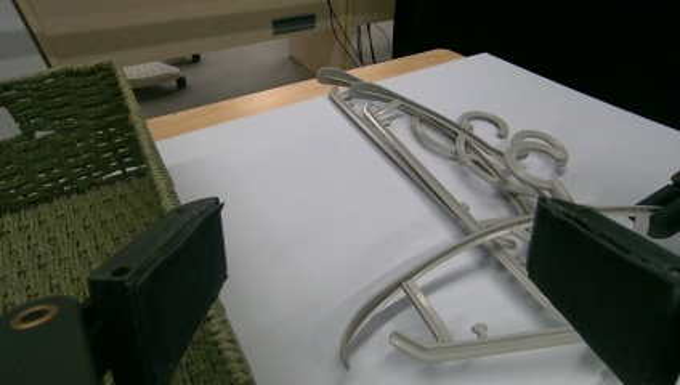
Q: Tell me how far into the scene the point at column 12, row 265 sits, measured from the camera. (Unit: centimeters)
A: 26.8 cm
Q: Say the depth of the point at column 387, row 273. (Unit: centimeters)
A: 28.6 cm
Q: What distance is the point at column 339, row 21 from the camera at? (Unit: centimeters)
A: 159.6 cm
